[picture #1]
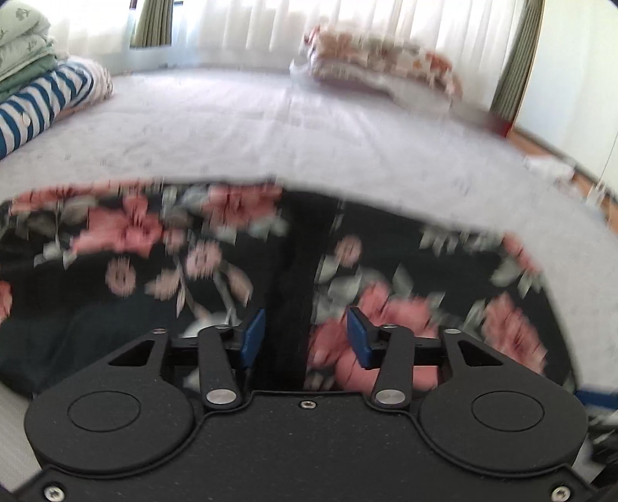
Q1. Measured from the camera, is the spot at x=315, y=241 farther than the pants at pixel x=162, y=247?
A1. Yes

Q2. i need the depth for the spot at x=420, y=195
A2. It's 40.9 cm away.

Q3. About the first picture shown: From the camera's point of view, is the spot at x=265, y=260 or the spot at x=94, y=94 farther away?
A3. The spot at x=94, y=94, it's more distant.

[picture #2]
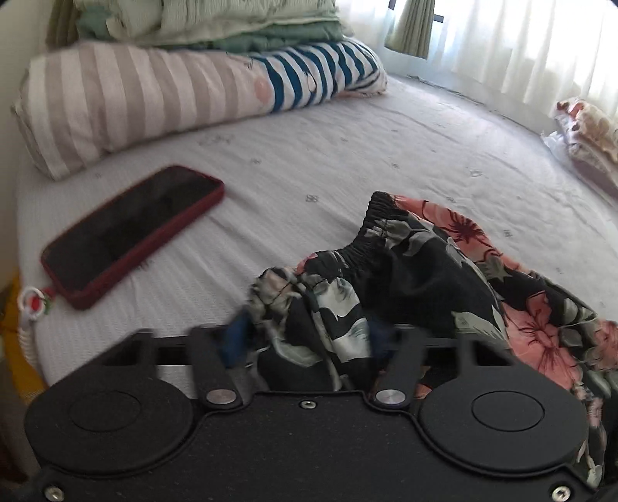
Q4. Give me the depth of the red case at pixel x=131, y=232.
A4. Its depth is about 18.8 cm.

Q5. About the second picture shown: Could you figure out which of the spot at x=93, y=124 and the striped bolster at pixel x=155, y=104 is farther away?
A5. the striped bolster at pixel x=155, y=104

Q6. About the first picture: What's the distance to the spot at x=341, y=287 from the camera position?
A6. Looks like 21.3 cm.

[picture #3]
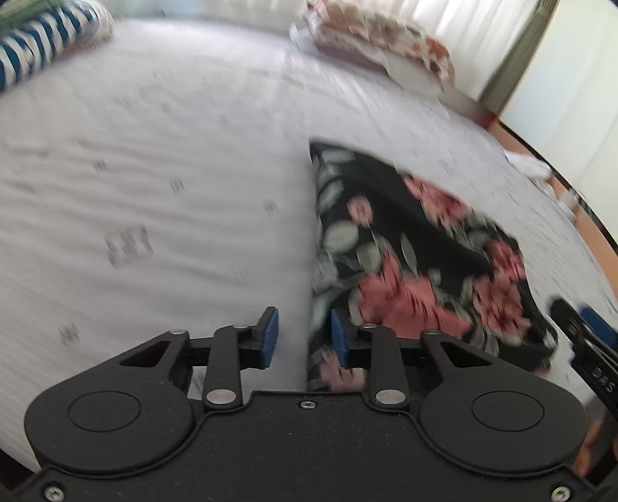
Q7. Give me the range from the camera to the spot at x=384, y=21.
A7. Depth: 91.4 cm.

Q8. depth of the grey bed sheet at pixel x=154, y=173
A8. I'd estimate 23.4 cm.

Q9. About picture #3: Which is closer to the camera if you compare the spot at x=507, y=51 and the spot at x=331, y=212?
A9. The spot at x=331, y=212 is closest.

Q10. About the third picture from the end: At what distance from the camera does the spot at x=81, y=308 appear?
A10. About 14.5 cm from the camera.

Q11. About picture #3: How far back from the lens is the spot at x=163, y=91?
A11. I'd estimate 35.7 cm.

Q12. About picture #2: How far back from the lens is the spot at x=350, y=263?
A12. Maybe 17.1 cm.

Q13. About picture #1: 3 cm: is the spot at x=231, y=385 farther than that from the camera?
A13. Yes

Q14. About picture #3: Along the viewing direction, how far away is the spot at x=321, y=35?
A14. Roughly 94.9 cm.

